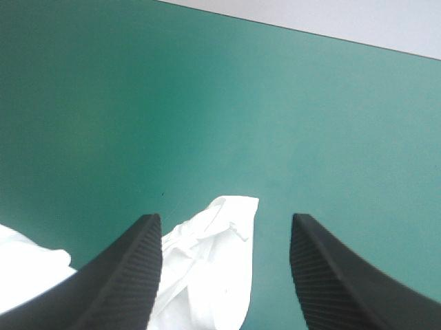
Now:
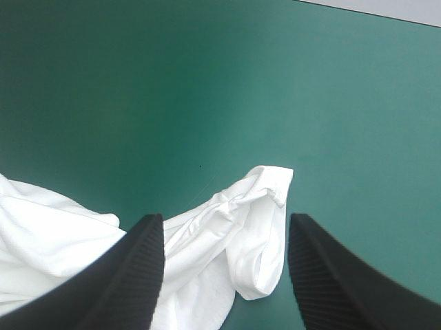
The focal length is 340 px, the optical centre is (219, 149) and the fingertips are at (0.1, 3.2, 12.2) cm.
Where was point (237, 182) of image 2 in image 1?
[199, 214]
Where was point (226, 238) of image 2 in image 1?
[187, 275]
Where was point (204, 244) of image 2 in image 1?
[164, 282]
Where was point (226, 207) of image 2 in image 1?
[186, 242]
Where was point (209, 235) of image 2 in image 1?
[168, 273]
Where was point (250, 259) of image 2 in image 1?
[213, 299]
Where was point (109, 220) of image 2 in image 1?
[60, 256]
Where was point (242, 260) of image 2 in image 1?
[204, 299]
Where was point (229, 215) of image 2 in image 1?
[189, 252]
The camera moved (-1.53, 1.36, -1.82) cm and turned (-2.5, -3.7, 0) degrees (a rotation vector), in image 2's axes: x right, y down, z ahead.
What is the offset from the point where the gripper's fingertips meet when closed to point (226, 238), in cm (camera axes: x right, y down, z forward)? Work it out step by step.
In image 1: (187, 275)
Lens distortion: small
Without the rotation = (187, 275) rotated by (2.5, 3.7, 0) degrees = (209, 258)
Parallax in y = 258 - 238 = 20 px
Pixels from centre = 258 - 149 = 109 px
Depth = (focal length * move down - pixels from centre * move ahead) / parallax = (340 * 1.36 - 109 * (-1.82)) / 20 = (462.4 - (-198.38)) / 20 = 660.78 / 20 = 33.0 cm
Right of the camera = (x - centre x) * depth / focal length = (226 - 219) * 33.0 / 340 = 0.7 cm
Down from the camera = (y - centre y) * depth / focal length = (238 - 149) * 33.0 / 340 = 8.6 cm
Offset = (right, down, depth) - fingertips = (0.7, 8.6, 33.0) - (0.1, 3.2, 12.2) = (0.6, 5.4, 20.8) cm
If I closed now, would that point be between the fingertips? no
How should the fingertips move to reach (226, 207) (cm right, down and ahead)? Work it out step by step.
In image 1: (186, 242)
Lens distortion: small
Without the rotation = (186, 242) rotated by (2.5, 3.7, 0) degrees = (208, 226)
Parallax in y = 226 - 207 = 19 px
Pixels from centre = 226 - 149 = 77 px
Depth = (focal length * move down - pixels from centre * move ahead) / parallax = (340 * 1.36 - 77 * (-1.82)) / 19 = (462.4 - (-140.14)) / 19 = 602.54 / 19 = 31.7 cm
Right of the camera = (x - centre x) * depth / focal length = (226 - 219) * 31.7 / 340 = 0.7 cm
Down from the camera = (y - centre y) * depth / focal length = (207 - 149) * 31.7 / 340 = 5.4 cm
Offset = (right, down, depth) - fingertips = (0.7, 5.4, 31.7) - (0.1, 3.2, 12.2) = (0.6, 2.2, 19.5) cm
If I closed now, would that point be between the fingertips? no
